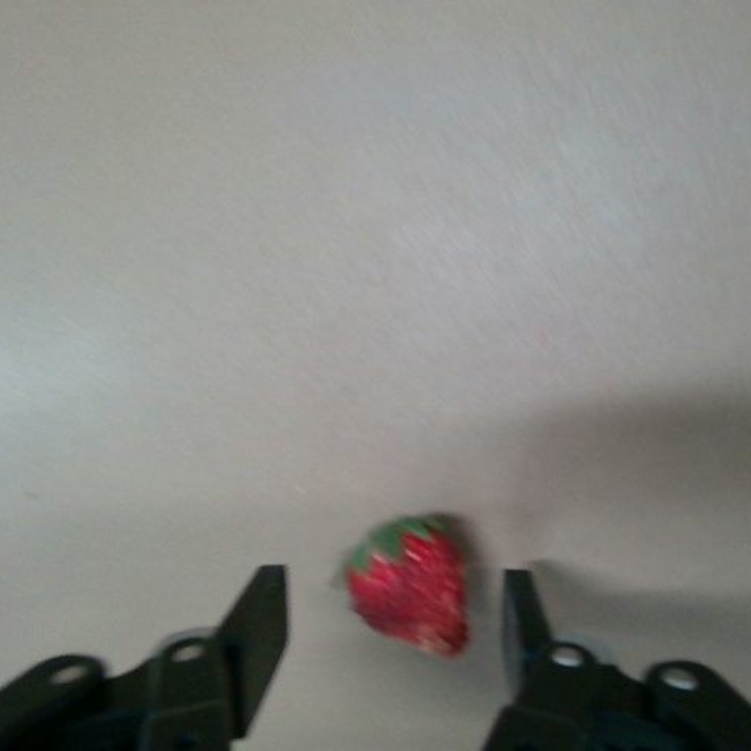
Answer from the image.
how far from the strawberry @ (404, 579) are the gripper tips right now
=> ~0.6cm
